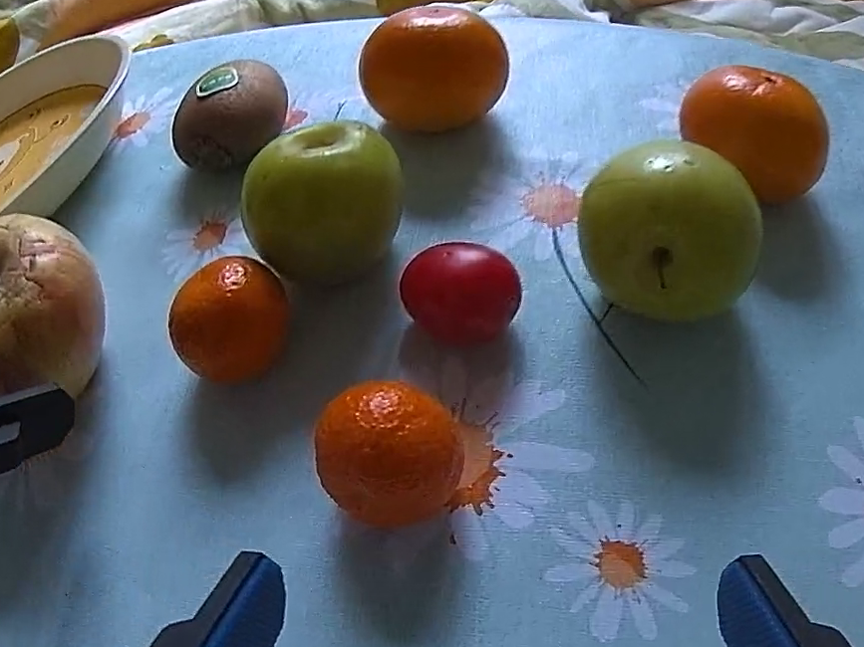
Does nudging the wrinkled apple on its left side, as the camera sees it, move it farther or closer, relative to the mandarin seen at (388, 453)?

closer

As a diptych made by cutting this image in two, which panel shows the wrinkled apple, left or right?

left

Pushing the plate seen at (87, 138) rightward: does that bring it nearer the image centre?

yes

